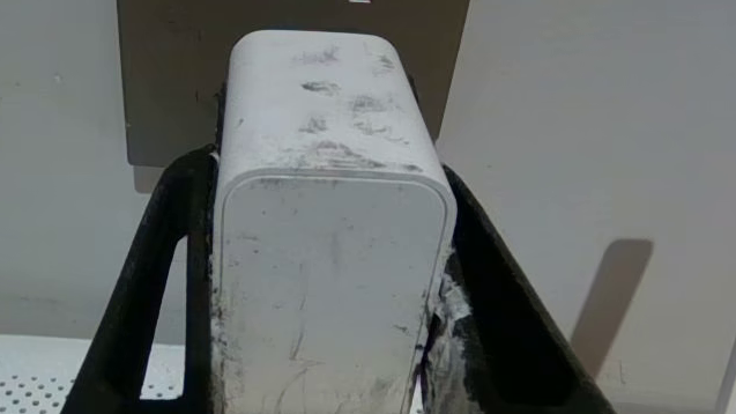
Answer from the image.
farther one between the point at (x=373, y=87) and the point at (x=642, y=254): The point at (x=642, y=254)
farther one between the point at (x=694, y=226) and the point at (x=465, y=6): The point at (x=694, y=226)
farther one between the point at (x=265, y=323) and the point at (x=421, y=38): The point at (x=421, y=38)
the point at (x=617, y=28) depth from viewpoint: 7.8 in
the point at (x=373, y=87) distance from the point at (x=265, y=323): 1.5 in
